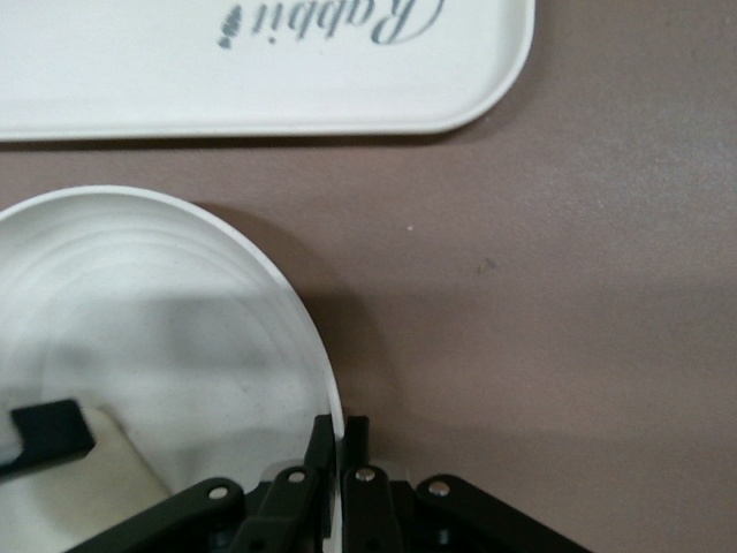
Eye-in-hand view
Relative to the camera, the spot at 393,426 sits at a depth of 168 mm.
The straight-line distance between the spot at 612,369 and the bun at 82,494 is 206 mm.
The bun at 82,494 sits 174 mm from the camera.
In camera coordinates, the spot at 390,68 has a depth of 159 mm.
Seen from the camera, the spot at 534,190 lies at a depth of 156 mm.
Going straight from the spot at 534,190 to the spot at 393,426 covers 100 mm.
